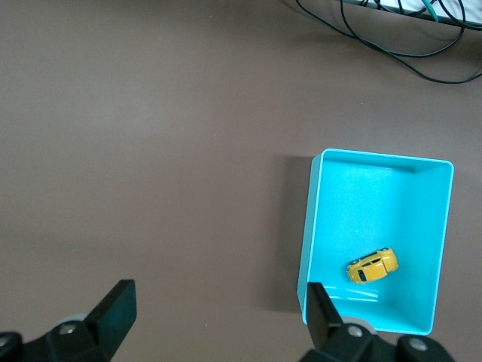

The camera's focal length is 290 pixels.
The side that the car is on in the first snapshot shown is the right.
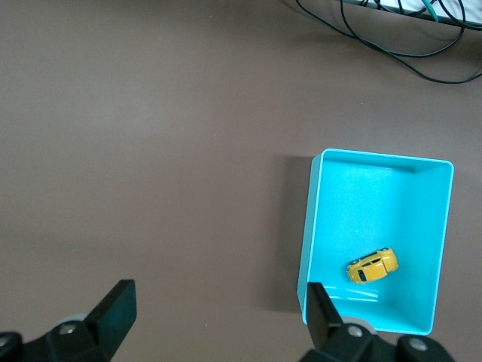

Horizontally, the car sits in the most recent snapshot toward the right.
